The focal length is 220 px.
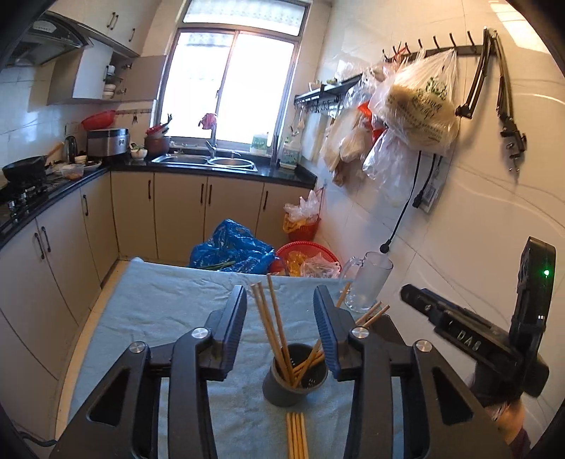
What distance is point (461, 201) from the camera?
1.419 ft

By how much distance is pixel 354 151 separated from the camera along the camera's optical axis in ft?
2.734

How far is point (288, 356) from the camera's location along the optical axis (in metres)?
0.281

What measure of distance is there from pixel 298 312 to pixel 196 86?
193.7cm

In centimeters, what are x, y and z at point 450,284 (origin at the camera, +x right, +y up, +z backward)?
(46.3, -13.5, -44.8)

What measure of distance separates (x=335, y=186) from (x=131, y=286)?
1.060 meters

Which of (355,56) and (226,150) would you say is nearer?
(355,56)

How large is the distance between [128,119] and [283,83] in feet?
4.628

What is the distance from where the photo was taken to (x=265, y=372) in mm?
335

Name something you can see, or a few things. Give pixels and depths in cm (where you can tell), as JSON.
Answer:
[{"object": "clear glass mug", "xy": [367, 282]}, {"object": "blue towel", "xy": [159, 303], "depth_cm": 40.6}, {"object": "dark grey utensil cup", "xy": [295, 382], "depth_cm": 26.2}]

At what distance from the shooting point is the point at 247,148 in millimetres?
1797

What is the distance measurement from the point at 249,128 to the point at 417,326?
73.23 inches

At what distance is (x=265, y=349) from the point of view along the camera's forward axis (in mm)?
382

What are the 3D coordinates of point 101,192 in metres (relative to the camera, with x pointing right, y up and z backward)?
(-1.145, 0.276, -1.020)

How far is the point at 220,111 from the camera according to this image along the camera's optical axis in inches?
63.51

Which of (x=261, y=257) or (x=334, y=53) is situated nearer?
(x=261, y=257)

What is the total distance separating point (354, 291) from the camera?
1.738 ft

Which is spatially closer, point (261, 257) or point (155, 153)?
point (261, 257)
